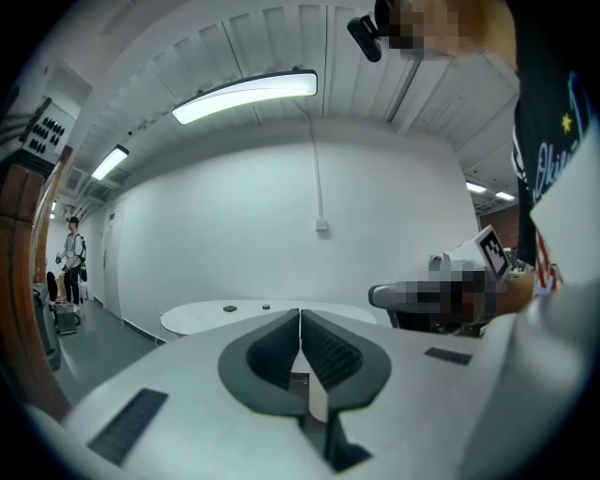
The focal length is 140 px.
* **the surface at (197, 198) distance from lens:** 124.6 centimetres
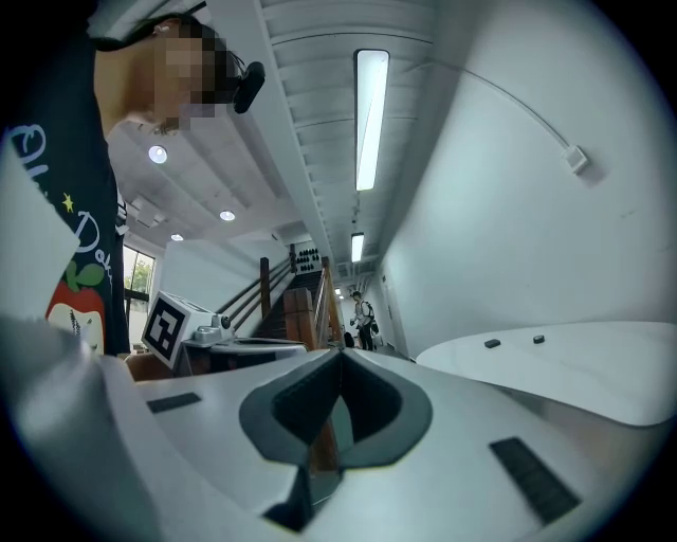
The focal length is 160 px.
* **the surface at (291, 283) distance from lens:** 461.0 centimetres
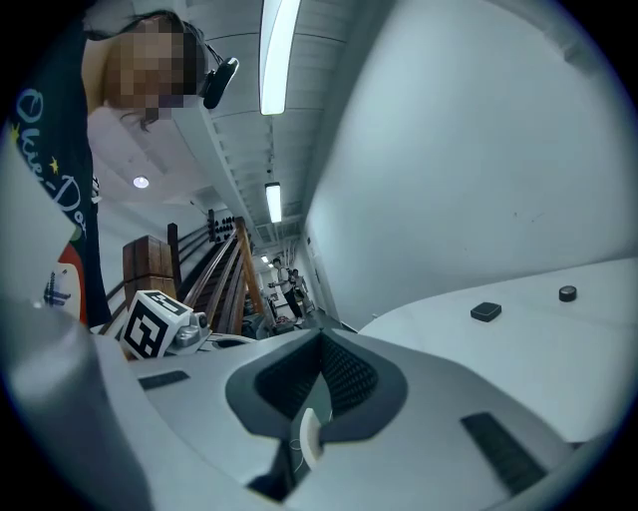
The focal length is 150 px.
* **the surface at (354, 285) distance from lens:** 171.4 centimetres
